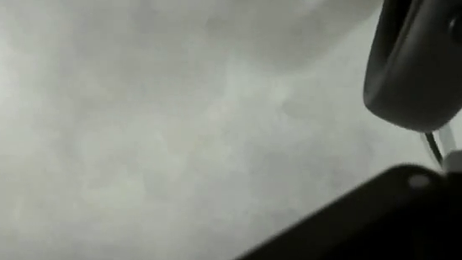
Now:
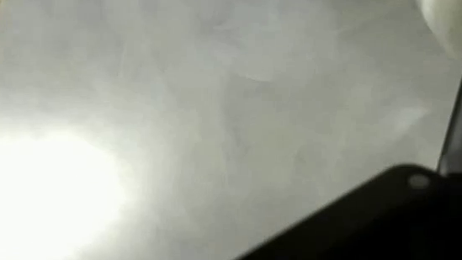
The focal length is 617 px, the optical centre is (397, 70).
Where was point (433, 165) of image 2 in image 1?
[339, 37]
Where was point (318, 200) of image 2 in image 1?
[227, 65]
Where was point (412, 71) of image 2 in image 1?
out of view
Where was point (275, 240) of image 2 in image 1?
on the gripper
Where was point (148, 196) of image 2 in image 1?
[46, 54]
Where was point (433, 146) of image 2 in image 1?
[340, 21]
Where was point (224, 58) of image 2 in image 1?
out of view
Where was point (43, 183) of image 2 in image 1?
out of view
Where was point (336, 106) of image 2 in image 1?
out of view
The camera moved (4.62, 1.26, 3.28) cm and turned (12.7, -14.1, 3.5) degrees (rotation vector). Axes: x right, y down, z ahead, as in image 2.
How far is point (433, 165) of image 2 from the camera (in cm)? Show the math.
Same point in image 1: (339, 37)
Lens distortion: small
With the camera's turn undone = (339, 37) rotated by (-12.7, 14.1, -3.5) degrees = (495, 175)
Shift in x = 495 - 433 = 62 px
Pixels from centre = 495 - 397 = 98 px
Depth = (focal length · move right - pixels from centre · move ahead) / shift = (617 · 4.62 - 98 · 3.28) / 62 = (2850.54 - 321.44) / 62 = 2529.1 / 62 = 40.8 cm
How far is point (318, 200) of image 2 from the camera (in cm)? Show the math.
Same point in image 1: (227, 65)
Lens distortion: small
With the camera's turn undone = (227, 65) rotated by (-12.7, 14.1, -3.5) degrees = (386, 208)
Shift in x = 386 - 318 = 68 px
Pixels from centre = 386 - 397 = -11 px
Depth = (focal length · move right - pixels from centre · move ahead) / shift = (617 · 4.62 - (-11) · 3.28) / 68 = (2850.54 - (-36.08)) / 68 = 2886.62 / 68 = 42.5 cm
